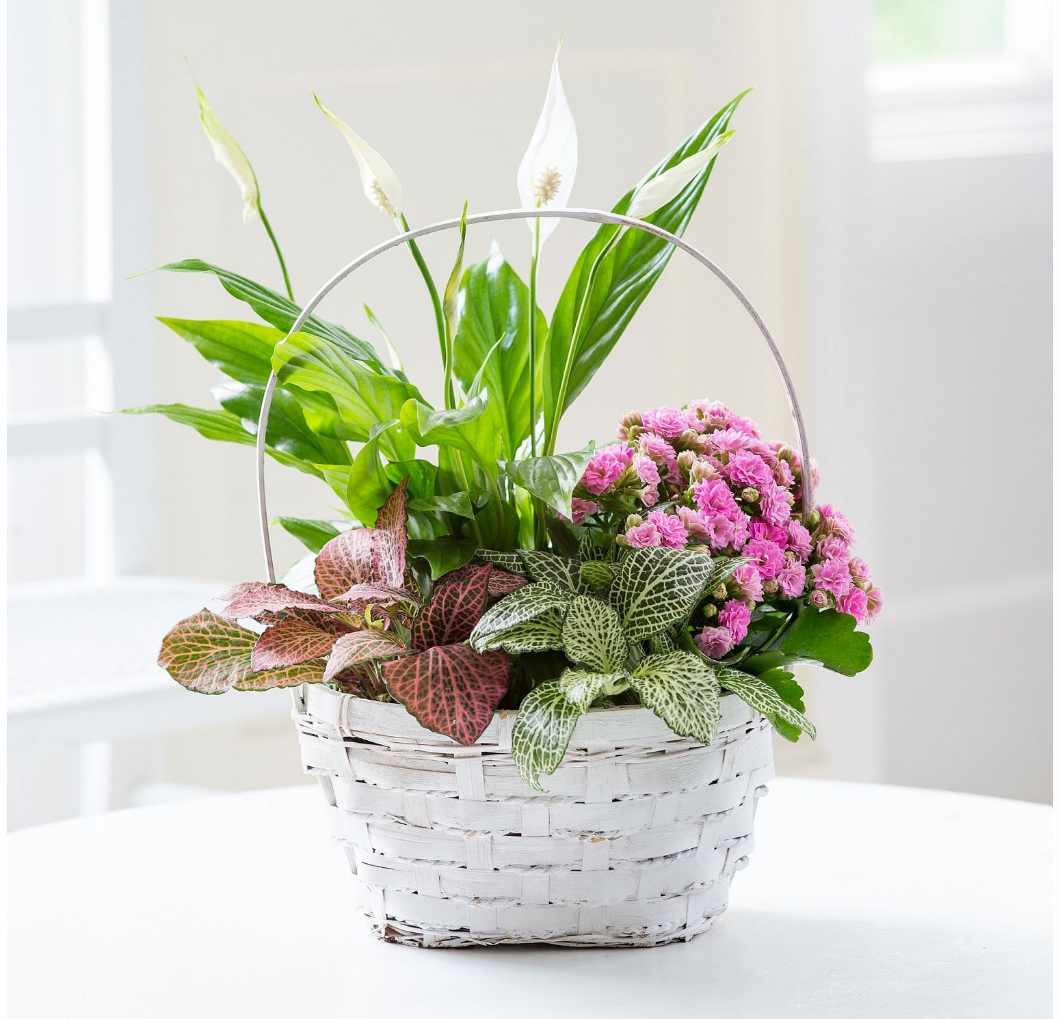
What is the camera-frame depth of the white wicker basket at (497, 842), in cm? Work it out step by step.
Edges: (301, 761), (775, 773)
Actual size parallel to the image plane ≈ 20.0 cm
Apparent size = √((775 - 301)² + (773 - 761)²) = 474 px
Focal length ≈ 3760 px
Distance = focal length · actual size / apparent size = 3760 · 20.0 / 474 = 158.6 cm
